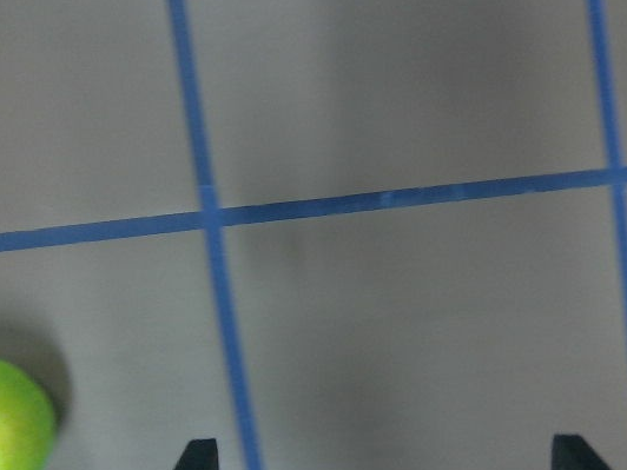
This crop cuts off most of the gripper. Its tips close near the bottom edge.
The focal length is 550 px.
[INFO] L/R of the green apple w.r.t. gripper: Left.
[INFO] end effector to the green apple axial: 104 mm.
